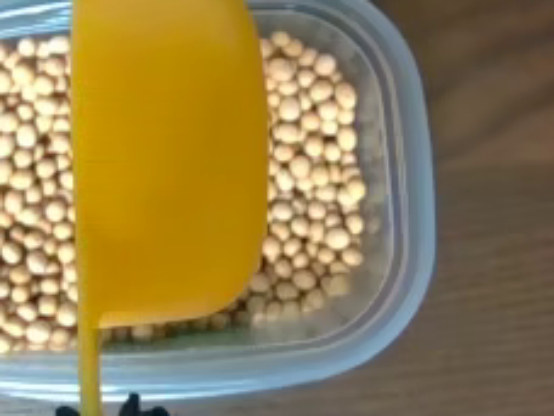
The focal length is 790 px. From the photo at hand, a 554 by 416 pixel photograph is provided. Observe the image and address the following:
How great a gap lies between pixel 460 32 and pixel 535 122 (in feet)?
0.136

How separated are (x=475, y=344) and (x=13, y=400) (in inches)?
6.68

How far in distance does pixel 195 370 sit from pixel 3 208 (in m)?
0.074

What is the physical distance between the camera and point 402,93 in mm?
229

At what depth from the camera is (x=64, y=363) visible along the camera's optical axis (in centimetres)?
22.6

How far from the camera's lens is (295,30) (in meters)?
0.244

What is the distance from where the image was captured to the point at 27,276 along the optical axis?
22.7 centimetres

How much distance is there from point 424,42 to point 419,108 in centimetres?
8.4

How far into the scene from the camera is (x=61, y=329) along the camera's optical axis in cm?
22.9

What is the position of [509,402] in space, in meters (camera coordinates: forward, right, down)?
(0.307, 0.079, 0.069)

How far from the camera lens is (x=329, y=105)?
0.254m

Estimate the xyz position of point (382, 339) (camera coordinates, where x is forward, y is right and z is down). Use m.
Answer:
(0.228, 0.027, 0.036)

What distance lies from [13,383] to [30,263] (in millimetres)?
35

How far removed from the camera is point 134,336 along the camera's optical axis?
0.237m

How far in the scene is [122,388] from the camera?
0.735ft

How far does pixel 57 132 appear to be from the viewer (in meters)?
0.233

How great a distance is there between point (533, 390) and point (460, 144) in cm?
9.0

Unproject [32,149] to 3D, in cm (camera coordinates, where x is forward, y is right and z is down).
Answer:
(23.1, -7.4, -1.8)
